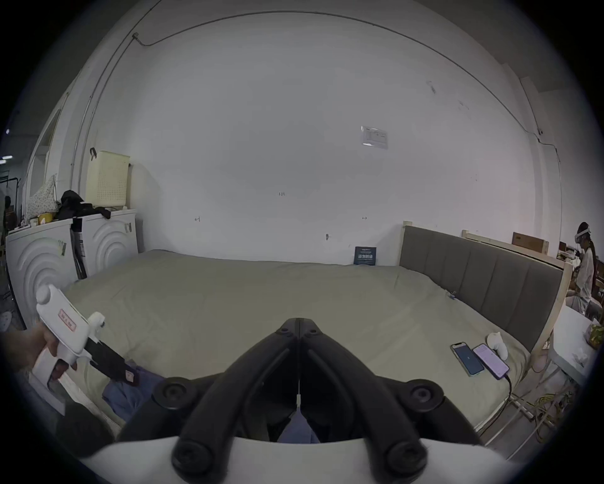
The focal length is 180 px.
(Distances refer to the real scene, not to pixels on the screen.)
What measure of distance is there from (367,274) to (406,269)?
12.87 inches

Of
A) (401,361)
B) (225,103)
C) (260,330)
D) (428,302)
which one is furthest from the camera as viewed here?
(225,103)

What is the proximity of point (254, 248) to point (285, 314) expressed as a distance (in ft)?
2.43

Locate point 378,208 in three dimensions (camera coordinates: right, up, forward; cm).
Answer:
(56.5, 25.3, 122.9)

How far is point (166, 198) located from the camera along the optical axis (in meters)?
1.14

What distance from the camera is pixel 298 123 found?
109.5 cm

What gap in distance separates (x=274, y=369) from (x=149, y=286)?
2.879ft

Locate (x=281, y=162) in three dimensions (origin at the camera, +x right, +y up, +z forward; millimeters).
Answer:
(-142, 548, 1145)

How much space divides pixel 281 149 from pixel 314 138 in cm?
24.5

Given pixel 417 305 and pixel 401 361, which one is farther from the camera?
pixel 417 305

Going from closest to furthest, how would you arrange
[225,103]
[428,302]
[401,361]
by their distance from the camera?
[401,361] < [428,302] < [225,103]

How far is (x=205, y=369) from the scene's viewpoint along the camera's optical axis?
0.31 metres

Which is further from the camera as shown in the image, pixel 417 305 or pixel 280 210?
pixel 280 210

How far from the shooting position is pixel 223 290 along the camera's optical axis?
0.70m

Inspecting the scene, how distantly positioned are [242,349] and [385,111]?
1.72 metres

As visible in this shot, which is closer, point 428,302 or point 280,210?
point 428,302

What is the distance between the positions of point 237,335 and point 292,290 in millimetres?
355

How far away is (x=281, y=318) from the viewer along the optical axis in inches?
22.20

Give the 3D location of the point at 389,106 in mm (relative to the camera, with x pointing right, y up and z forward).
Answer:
(720, 1120, 1074)

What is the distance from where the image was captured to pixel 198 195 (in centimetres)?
115.4

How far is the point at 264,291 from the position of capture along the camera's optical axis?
737mm

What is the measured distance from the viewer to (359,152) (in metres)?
1.15

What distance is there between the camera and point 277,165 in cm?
114.7
